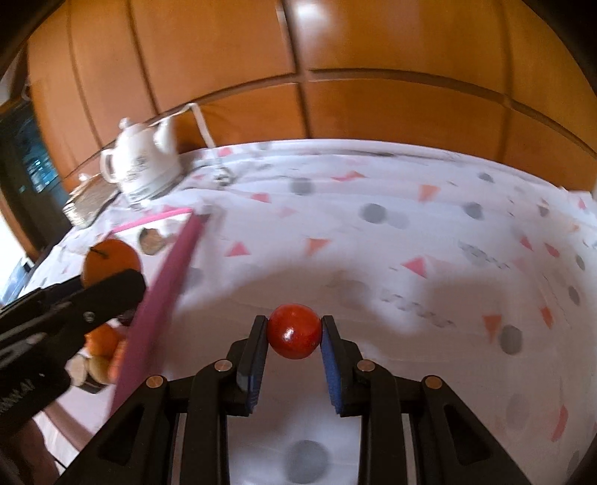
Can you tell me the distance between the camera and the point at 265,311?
0.185 m

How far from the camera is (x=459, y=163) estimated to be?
287 millimetres

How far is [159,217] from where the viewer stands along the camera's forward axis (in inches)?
10.79

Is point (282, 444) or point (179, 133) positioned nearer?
point (282, 444)

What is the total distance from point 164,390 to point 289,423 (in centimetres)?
9.4

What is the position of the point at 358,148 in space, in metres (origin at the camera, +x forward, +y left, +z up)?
(0.350, -0.112, 0.193)

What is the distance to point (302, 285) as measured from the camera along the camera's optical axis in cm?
19.9

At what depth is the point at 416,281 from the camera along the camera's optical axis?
0.184 metres

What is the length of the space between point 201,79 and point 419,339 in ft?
1.808

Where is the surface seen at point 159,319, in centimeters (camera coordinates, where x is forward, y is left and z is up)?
(17.8, 12.1, -5.3)

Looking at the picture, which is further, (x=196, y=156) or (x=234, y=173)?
(x=196, y=156)

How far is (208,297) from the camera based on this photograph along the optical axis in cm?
19.5

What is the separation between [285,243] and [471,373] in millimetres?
212

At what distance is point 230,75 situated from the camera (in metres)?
0.322

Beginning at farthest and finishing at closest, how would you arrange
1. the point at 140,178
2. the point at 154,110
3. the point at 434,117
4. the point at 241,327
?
the point at 154,110 > the point at 140,178 > the point at 434,117 > the point at 241,327

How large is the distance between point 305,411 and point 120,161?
1.638ft

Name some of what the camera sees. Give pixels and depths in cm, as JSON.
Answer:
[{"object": "tray", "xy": [163, 269], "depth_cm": 19.3}, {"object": "small red tomato", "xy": [294, 337], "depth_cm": 10.4}, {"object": "tangerine", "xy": [111, 261], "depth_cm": 8.9}]

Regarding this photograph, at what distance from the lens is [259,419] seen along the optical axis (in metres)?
0.122
